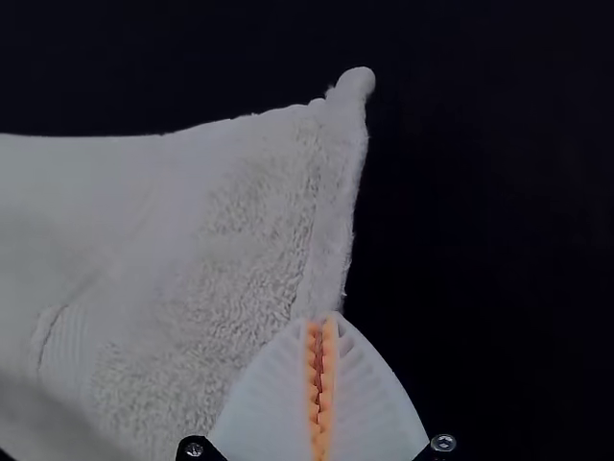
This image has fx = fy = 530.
farther item, the surface at (x=532, y=99) vs the surface at (x=262, y=90): surface at (x=262, y=90)
the surface at (x=530, y=61) camera depth (centimeters): 21.9
farther from camera (the surface at (x=226, y=68) vs the surface at (x=470, y=86)): surface at (x=226, y=68)
